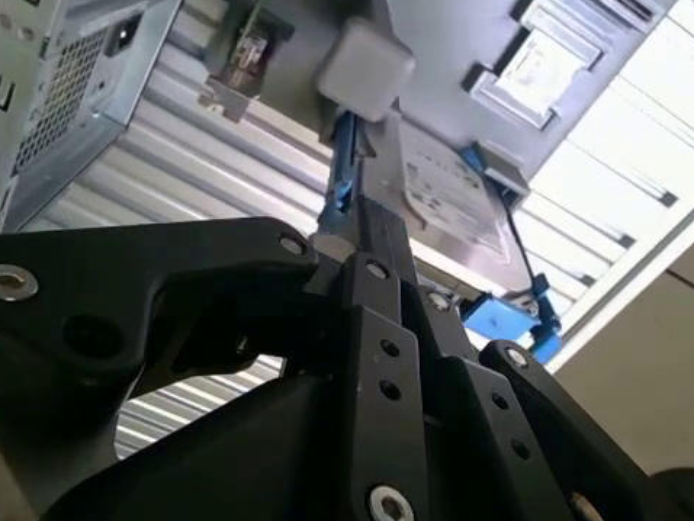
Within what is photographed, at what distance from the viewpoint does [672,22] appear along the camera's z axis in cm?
32.6

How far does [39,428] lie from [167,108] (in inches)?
12.71

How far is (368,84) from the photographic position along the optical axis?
207mm

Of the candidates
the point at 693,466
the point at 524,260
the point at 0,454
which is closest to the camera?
the point at 0,454

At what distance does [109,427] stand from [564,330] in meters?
0.43

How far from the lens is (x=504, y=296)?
249 millimetres

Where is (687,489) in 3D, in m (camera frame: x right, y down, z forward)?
(1.099, 0.741, 1.844)

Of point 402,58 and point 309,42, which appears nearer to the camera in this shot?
point 402,58

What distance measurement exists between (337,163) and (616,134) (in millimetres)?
202

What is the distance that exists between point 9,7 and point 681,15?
33.9 centimetres

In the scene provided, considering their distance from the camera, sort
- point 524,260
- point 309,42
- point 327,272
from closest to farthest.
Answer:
point 327,272 → point 524,260 → point 309,42

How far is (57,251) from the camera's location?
0.08 m

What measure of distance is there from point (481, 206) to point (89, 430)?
26.3 centimetres

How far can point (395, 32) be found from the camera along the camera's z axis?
0.33 meters

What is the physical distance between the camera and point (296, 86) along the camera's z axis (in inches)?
13.59

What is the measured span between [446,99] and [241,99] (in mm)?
158

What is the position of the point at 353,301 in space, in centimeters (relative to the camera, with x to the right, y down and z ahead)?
(0.1, 0.7, 10.6)

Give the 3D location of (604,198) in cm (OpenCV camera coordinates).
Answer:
(17.6, -4.3, 38.9)

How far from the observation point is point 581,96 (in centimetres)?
34.1

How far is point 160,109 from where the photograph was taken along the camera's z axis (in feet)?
1.18

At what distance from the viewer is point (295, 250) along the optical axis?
0.11 m

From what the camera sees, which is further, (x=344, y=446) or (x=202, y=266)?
(x=202, y=266)

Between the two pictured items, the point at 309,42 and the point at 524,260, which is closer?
the point at 524,260
